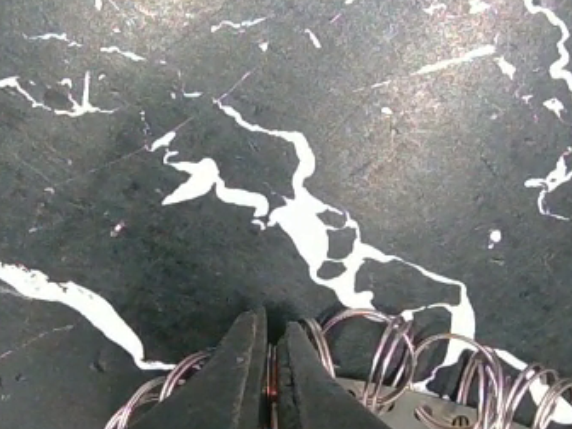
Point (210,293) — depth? 147 millimeters
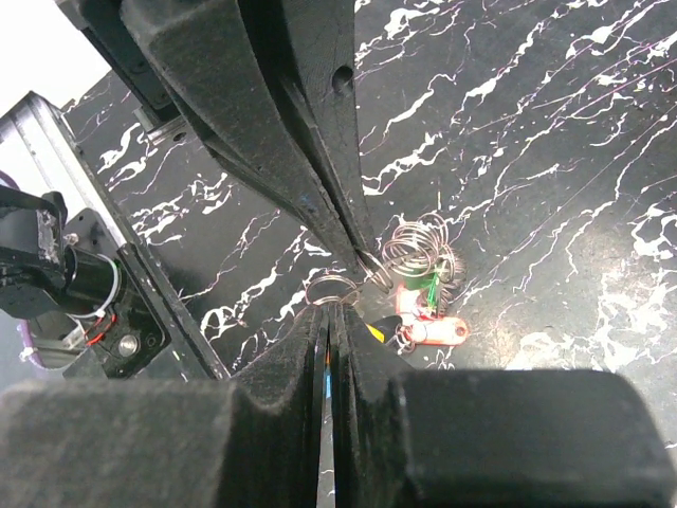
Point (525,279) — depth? 321 millimeters
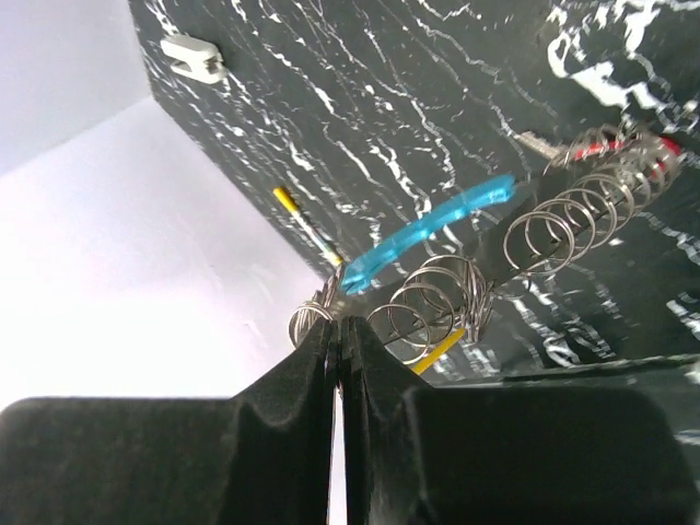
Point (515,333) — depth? 429 millimeters
